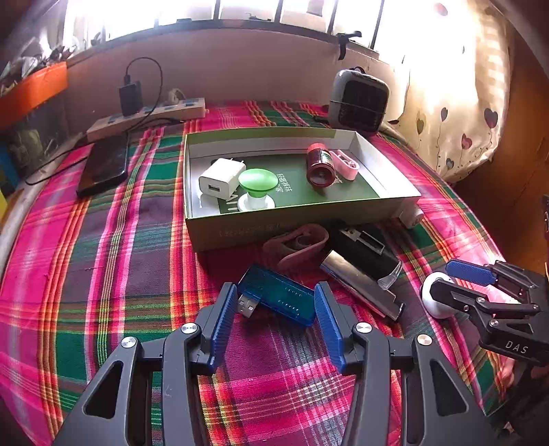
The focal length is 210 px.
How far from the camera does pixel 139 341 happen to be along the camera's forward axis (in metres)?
0.064

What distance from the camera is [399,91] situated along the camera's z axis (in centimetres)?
44.7

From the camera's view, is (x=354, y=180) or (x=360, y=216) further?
(x=354, y=180)

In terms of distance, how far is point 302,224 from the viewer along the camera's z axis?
16.5 cm

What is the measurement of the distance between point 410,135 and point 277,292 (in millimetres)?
667

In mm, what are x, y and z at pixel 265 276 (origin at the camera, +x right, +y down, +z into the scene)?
(-6, 28, 136)

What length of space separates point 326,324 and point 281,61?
54.0 cm

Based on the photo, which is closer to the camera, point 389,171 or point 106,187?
point 106,187

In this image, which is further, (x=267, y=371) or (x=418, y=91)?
(x=418, y=91)

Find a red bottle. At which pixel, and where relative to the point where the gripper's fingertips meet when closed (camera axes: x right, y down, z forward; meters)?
[321,164], offset (0.048, -0.104, 0.071)

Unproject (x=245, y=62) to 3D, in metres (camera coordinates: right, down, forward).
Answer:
(-0.067, -0.395, 0.368)

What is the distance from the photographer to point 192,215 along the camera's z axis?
174 millimetres

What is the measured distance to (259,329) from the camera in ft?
0.409

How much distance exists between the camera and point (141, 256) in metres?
0.145

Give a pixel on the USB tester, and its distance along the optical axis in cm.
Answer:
[278,297], 12.8 cm

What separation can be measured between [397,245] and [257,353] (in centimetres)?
16.6

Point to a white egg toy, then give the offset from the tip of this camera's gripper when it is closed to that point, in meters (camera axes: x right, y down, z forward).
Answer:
(432, 302), offset (0.138, 0.025, 0.007)

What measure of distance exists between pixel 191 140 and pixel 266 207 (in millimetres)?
130

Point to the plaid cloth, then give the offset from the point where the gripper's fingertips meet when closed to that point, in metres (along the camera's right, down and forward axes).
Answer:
[103,274], offset (-0.139, -0.001, -0.003)

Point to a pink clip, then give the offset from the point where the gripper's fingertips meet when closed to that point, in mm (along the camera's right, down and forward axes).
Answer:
[345, 164], offset (88, -119, 109)

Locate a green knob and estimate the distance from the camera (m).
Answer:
[257,183], 0.165 m

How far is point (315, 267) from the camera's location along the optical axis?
16.1cm

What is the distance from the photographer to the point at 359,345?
70 mm
